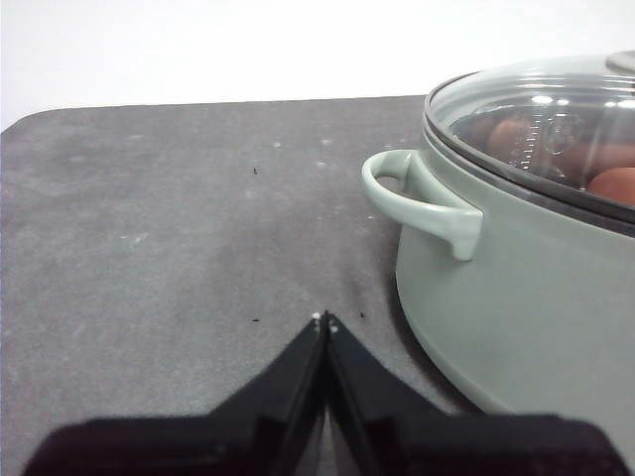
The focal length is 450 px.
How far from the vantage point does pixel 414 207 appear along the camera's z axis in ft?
0.619

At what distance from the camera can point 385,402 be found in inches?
3.25

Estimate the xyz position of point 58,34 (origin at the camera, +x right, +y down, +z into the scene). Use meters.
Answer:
(-0.392, -0.301, 0.663)

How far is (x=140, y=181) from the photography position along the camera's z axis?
48.2 cm

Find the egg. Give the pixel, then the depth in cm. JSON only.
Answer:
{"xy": [614, 184], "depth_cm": 29.0}

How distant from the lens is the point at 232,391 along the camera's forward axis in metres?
0.254

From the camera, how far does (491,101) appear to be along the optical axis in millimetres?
294

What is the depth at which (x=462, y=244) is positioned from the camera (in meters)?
0.190

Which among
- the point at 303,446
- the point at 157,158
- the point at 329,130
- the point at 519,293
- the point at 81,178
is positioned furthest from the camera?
the point at 329,130

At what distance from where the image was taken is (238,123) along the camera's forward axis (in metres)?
0.643

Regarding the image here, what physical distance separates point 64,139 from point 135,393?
0.468 meters

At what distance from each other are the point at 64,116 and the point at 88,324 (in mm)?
505

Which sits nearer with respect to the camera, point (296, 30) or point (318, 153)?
point (318, 153)

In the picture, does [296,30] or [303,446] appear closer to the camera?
[303,446]

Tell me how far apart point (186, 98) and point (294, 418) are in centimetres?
73.5

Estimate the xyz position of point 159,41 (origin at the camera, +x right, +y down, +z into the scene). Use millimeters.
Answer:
(-250, -298, 682)

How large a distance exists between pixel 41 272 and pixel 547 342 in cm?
34.9

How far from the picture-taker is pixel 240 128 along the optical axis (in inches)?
24.65
